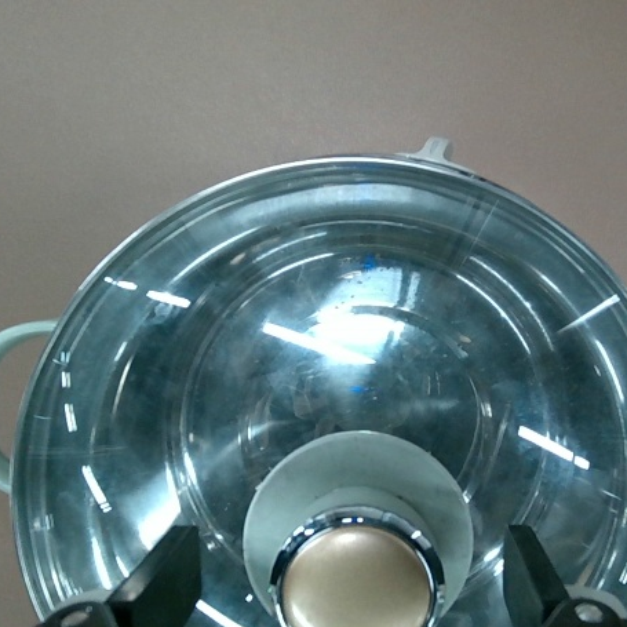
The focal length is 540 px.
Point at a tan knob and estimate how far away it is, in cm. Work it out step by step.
Location: (358, 594)
Edge pixels: (277, 589), (434, 589)
Apparent size = 434 − 277 = 157 px
Real size ≈ 3.9 cm
Depth = focal length × real size / apparent size = 540 × 3.9 / 157 = 13.4 cm
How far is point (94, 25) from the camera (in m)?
0.30
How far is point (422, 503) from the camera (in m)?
0.15
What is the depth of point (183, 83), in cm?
30.4
